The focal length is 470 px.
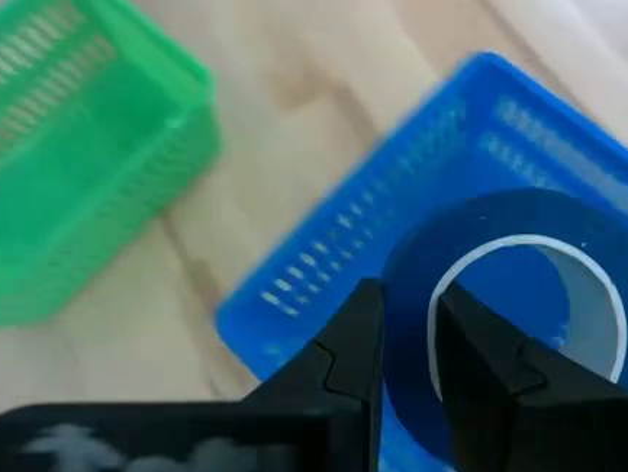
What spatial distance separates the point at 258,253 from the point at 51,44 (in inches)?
6.00

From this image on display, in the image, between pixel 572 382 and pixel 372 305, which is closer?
pixel 572 382

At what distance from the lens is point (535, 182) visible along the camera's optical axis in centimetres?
20.9

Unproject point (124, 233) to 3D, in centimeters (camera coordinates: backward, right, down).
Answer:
(-23.9, -9.0, -0.2)

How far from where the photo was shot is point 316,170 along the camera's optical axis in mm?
245

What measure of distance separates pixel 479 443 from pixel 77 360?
22.0cm

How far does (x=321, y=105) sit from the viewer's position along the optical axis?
10.01 inches

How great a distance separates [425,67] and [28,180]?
222 millimetres

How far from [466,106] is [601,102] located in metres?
0.090

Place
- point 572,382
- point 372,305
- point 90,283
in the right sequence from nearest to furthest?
point 572,382
point 372,305
point 90,283

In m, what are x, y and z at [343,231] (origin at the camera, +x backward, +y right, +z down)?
(-0.195, 0.013, -0.002)

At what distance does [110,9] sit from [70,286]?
0.444 feet

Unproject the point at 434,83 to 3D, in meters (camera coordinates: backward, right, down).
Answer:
(-0.245, 0.065, -0.081)

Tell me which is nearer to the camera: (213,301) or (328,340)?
(328,340)

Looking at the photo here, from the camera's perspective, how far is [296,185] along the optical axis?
245mm

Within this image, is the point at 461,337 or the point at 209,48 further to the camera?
the point at 209,48

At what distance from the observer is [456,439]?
3.34 inches

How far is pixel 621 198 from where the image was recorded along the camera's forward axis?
173 millimetres

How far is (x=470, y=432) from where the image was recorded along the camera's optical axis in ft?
0.250

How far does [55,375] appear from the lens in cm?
24.2

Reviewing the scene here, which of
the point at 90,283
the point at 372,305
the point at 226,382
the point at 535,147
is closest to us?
the point at 372,305

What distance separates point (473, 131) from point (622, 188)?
0.067 meters

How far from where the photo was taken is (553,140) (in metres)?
0.184
